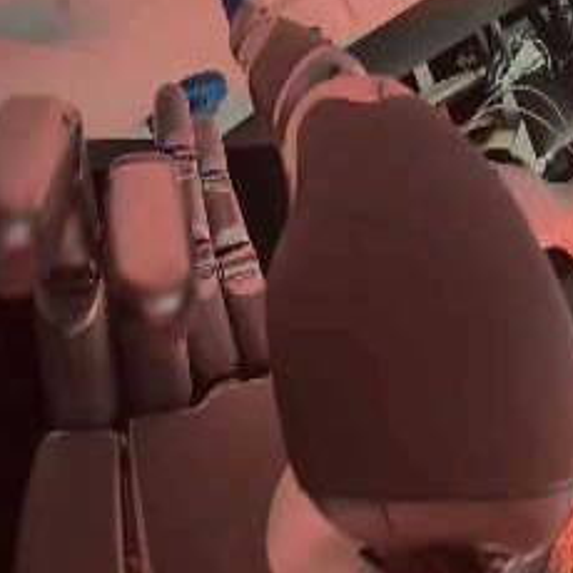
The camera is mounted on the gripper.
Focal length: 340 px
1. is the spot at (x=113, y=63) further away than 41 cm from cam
Nope.
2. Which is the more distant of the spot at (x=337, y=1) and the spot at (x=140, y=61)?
The spot at (x=337, y=1).
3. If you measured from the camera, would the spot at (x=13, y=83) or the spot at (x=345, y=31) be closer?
The spot at (x=13, y=83).
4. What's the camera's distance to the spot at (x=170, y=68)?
21.1 cm.
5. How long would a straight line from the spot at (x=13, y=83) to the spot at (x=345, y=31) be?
28.2 cm.
